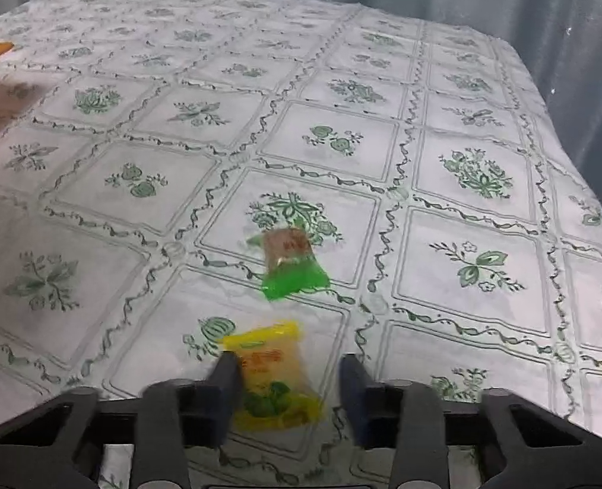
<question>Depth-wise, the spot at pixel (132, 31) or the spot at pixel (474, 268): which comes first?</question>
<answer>The spot at pixel (474, 268).</answer>
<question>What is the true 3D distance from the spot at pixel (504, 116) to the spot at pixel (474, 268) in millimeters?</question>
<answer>~202 mm.</answer>
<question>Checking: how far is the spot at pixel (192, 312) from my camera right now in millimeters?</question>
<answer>~191 mm.</answer>
